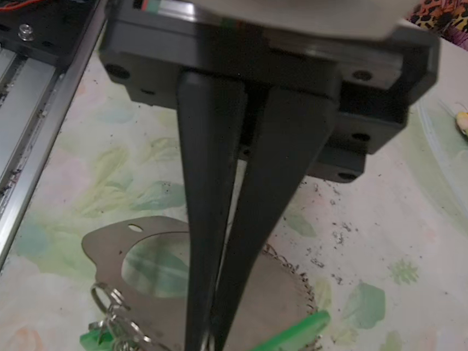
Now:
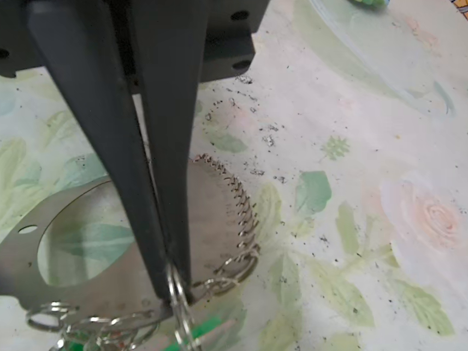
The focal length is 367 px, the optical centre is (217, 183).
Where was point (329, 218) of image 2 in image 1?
[374, 340]
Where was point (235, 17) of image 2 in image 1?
[356, 136]
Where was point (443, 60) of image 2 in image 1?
out of view
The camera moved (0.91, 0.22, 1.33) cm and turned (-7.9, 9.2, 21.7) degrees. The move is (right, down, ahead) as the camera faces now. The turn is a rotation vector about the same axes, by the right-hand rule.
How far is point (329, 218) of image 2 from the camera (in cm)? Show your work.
In image 1: (374, 340)
Lens distortion: small, but non-square pixels can throw off triangulation
Depth ≈ 29.6 cm
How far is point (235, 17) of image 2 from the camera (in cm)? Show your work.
In image 1: (356, 136)
Lens distortion: small, but non-square pixels can throw off triangulation
Depth ≈ 12.9 cm
